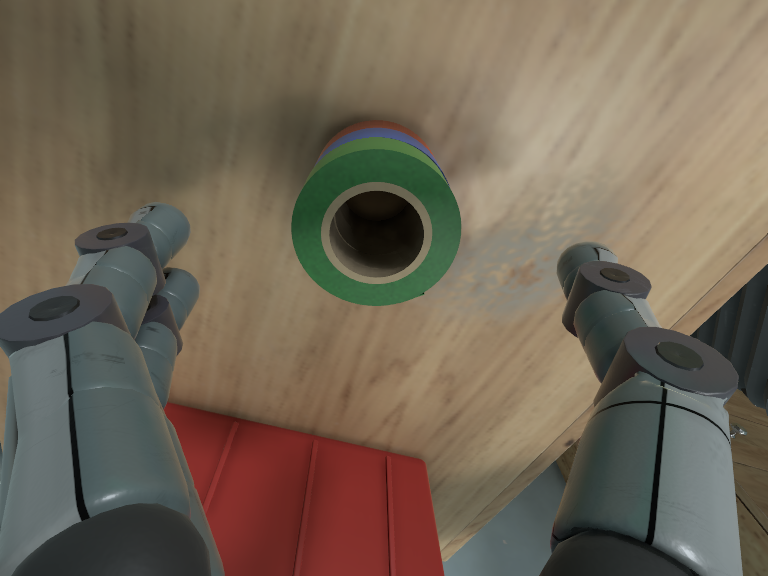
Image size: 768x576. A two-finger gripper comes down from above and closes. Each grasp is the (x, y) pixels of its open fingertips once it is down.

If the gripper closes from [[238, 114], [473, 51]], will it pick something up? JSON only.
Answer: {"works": false, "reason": "slips"}

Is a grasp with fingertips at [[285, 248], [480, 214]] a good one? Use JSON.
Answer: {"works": true}

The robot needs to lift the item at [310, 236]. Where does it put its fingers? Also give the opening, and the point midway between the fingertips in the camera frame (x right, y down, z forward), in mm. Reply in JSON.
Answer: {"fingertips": [[280, 209], [472, 203]], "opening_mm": 83, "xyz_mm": [-3, -35, 163]}

